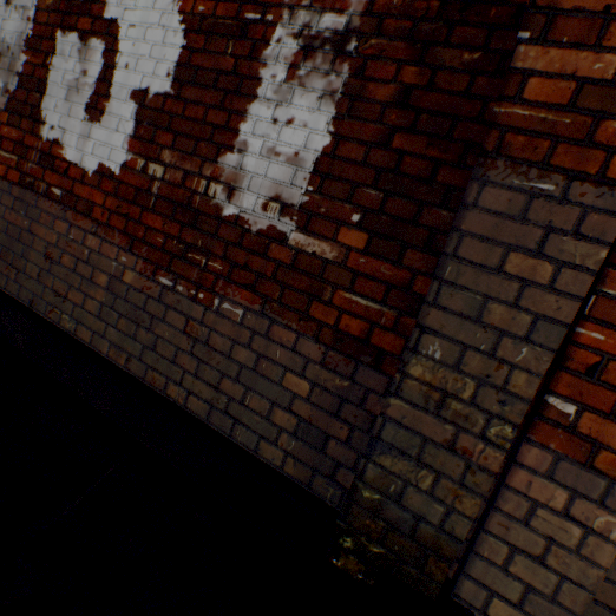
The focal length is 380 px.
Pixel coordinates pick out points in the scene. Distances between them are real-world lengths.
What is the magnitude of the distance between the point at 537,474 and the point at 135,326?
203 cm

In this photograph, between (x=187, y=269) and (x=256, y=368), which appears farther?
(x=187, y=269)

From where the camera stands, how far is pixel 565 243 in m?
1.24

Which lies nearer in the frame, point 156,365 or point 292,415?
point 292,415

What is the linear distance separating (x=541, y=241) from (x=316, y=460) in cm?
129

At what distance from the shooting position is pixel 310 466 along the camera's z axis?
180cm

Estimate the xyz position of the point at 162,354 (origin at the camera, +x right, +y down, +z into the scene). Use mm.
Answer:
(-820, 258, 2109)

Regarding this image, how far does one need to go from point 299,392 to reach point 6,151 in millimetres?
2754

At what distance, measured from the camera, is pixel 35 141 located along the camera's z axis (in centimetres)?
248

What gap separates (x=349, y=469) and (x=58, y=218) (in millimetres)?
2350

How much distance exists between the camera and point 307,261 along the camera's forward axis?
178 cm

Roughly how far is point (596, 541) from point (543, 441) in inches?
13.1

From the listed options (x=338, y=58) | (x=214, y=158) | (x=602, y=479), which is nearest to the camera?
(x=602, y=479)

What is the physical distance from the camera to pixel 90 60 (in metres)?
2.28

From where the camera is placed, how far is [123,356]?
7.27 feet

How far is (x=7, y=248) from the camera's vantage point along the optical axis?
2606mm

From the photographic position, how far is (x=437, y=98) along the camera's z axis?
155 cm

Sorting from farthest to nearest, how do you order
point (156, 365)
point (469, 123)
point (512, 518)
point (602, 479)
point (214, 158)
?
point (156, 365), point (214, 158), point (469, 123), point (512, 518), point (602, 479)

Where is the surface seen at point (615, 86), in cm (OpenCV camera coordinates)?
(94, -68, 115)

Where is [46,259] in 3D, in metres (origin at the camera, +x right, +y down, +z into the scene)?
(-1.75, -0.33, 2.45)

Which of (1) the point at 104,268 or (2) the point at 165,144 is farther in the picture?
(1) the point at 104,268

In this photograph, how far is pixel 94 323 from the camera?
2298mm

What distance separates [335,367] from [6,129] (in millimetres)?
2931
